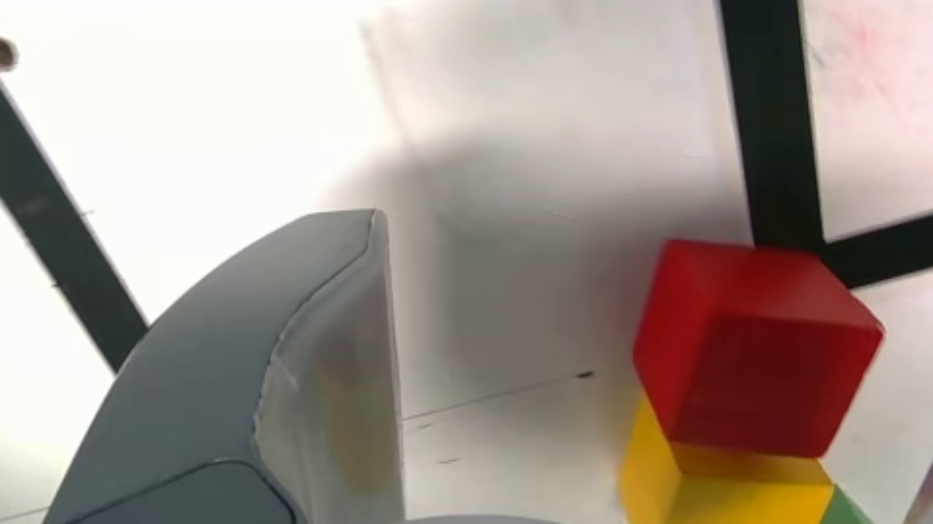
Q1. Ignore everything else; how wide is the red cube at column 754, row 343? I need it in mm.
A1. 56mm

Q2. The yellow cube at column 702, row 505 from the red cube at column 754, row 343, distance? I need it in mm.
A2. 48mm

